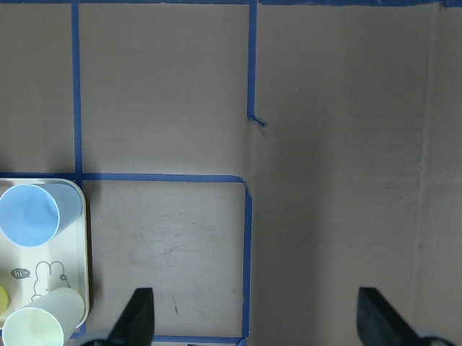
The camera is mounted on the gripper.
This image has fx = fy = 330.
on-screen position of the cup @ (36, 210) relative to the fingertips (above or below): Above.
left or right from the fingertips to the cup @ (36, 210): Left.
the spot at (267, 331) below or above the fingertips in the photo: Below.
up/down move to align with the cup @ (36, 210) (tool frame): Down: 2.6 centimeters.
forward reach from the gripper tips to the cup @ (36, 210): 29.5 centimeters.
